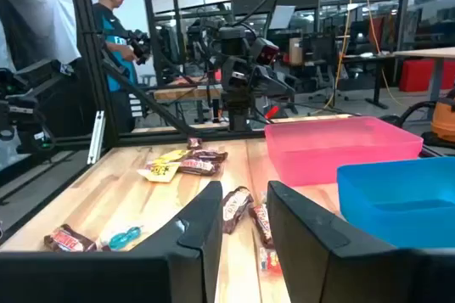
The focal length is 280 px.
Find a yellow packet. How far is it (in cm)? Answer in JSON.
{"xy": [160, 172], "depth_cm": 57.1}
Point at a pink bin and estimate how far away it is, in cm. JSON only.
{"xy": [339, 149], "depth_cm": 46.5}
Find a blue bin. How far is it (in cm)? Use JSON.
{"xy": [422, 201], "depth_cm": 41.5}
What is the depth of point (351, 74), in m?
4.11
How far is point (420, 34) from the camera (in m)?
3.95
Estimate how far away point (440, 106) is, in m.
2.45
